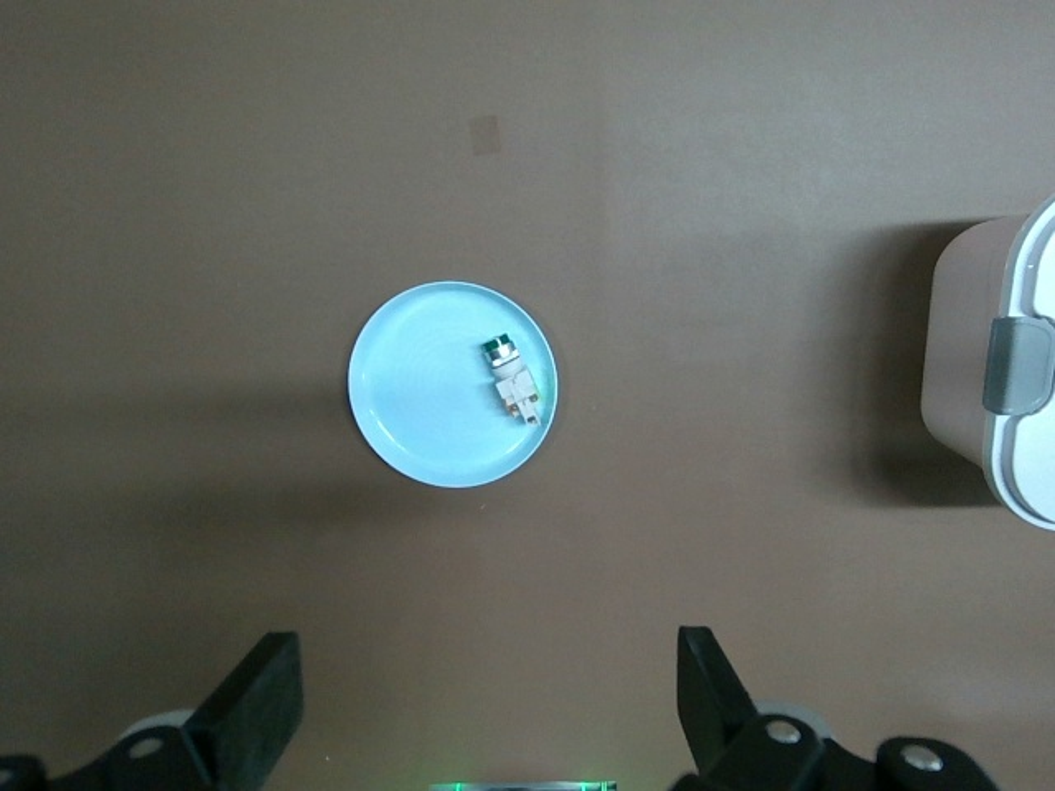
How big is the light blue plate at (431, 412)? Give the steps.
Actual size ~ 18.4 cm
Edges: (348, 384), (556, 384)
Size in the image = 556 - 348 = 208 px
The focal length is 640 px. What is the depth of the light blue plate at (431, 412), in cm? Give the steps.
Depth = focal length * actual size / size in the image = 640 * 18.4 / 208 = 56.6 cm
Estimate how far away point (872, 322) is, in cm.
55.8
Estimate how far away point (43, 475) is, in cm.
60.4
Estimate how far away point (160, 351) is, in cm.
57.8
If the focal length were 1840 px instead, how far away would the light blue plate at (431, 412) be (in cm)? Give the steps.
Depth = focal length * actual size / size in the image = 1840 * 18.4 / 208 = 162.8 cm
